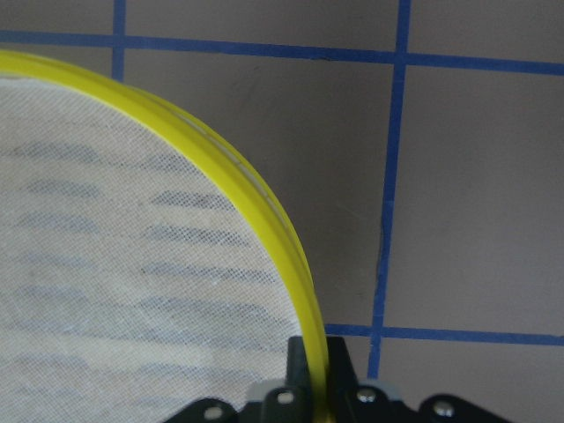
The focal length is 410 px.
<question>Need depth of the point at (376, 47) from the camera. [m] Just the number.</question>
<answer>0.34</answer>
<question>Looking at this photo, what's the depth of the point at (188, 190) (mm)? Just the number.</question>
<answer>152</answer>
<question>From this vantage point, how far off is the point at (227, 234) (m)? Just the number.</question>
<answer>0.15</answer>
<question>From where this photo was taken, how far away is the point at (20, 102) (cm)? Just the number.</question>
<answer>15</answer>
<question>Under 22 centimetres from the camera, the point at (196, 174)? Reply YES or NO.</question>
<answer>YES</answer>
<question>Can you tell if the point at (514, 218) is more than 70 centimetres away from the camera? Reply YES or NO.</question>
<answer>NO</answer>
